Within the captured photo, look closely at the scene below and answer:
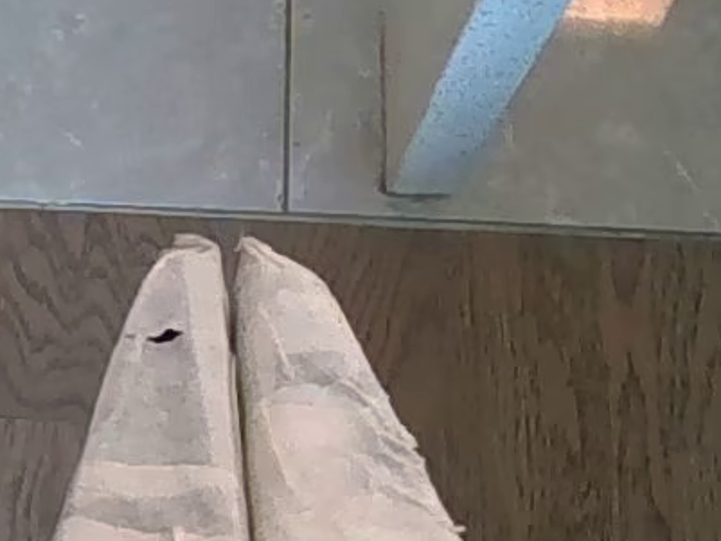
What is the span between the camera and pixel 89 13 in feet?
2.557

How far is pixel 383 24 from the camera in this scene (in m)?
0.806

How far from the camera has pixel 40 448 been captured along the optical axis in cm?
67.8

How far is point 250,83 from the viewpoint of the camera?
30.78 inches

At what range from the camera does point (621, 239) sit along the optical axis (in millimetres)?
788

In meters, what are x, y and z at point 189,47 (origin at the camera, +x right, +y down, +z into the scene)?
(-0.116, -0.149, 0.784)

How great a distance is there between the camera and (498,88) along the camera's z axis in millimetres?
641

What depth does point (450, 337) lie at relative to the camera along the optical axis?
747mm

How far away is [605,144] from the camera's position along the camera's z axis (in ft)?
2.653

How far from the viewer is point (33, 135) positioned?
742 millimetres

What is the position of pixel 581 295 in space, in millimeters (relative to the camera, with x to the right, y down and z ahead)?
(132, 17, 771)

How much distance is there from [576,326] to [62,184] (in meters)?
0.334

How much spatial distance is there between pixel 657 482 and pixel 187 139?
356mm

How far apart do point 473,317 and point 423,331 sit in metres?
0.033

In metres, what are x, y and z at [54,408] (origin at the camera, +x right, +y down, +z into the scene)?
(-0.185, 0.084, 0.688)
